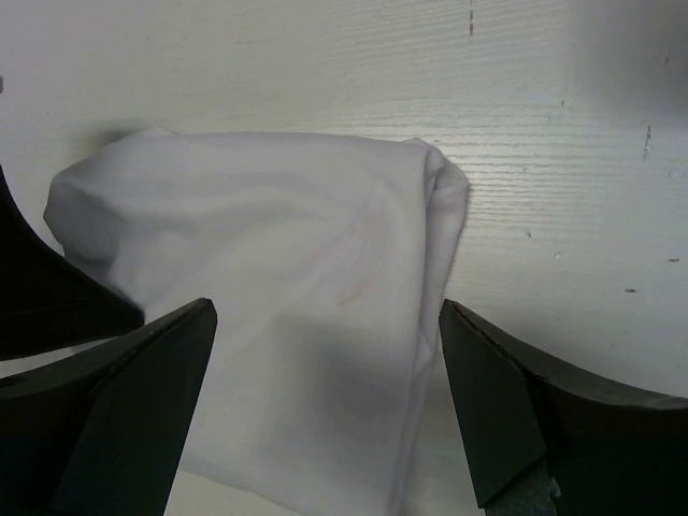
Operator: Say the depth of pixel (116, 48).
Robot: approx. 0.304 metres
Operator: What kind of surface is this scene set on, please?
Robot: A pale, scuffed surface with wood-like grain.
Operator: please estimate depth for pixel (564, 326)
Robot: approx. 0.206 metres
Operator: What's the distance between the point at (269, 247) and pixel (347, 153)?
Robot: approx. 0.075 metres
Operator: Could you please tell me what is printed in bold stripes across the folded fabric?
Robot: Nothing; the fabric is plain, without stripes.
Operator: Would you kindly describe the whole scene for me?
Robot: A piece of pale, whitish fabric lies folded on a light, scuffed surface with faint grain lines. Dark gripper parts reach in from the left and right edges near the bottom, and the lighting is fairly dim.
